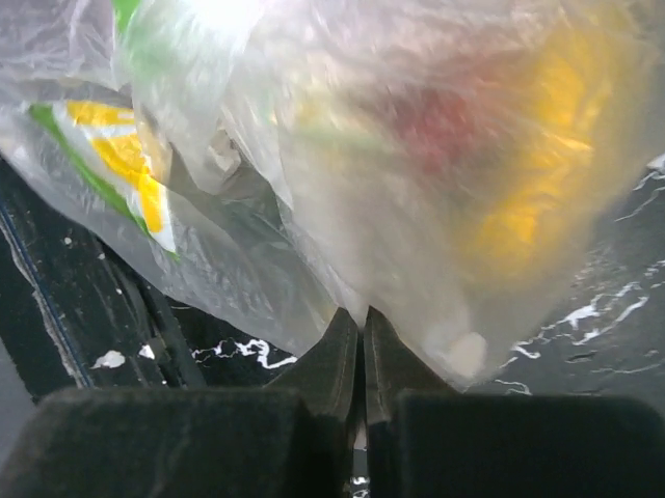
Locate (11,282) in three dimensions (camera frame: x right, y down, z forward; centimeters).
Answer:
(-23.8, 2.5, 35.2)

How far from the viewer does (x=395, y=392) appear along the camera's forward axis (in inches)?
2.98

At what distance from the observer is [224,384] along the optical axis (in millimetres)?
310

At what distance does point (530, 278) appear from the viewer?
234mm

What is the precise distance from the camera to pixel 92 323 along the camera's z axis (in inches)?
13.33

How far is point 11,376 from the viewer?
1.202ft

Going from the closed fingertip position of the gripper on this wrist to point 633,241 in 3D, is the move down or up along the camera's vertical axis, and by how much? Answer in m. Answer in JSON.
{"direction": "up", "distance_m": 0.025}

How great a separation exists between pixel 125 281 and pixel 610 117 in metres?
0.317

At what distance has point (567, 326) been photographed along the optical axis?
0.236 meters

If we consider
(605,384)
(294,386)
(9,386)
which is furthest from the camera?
(9,386)

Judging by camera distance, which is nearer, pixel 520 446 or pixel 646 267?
pixel 520 446

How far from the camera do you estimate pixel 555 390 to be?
0.243 metres

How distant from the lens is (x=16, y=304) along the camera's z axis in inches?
13.93

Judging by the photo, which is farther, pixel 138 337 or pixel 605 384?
pixel 138 337

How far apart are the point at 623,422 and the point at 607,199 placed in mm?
230

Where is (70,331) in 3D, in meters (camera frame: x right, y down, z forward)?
(-0.193, 0.061, 0.345)

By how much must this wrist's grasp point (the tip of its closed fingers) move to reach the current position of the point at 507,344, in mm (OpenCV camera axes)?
(89, 34, 98)

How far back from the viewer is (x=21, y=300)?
0.352 meters

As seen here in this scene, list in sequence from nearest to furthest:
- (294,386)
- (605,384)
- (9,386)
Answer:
(294,386) < (605,384) < (9,386)

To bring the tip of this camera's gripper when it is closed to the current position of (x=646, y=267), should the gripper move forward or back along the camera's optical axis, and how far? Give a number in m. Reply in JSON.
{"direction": "forward", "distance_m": 0.071}

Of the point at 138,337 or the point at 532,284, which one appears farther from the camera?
the point at 138,337

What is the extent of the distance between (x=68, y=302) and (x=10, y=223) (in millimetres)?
71

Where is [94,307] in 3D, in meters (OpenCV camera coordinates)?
(-0.171, 0.042, 0.337)

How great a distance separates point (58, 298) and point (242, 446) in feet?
1.206

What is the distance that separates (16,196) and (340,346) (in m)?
0.337

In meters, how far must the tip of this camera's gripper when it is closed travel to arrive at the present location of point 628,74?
0.178
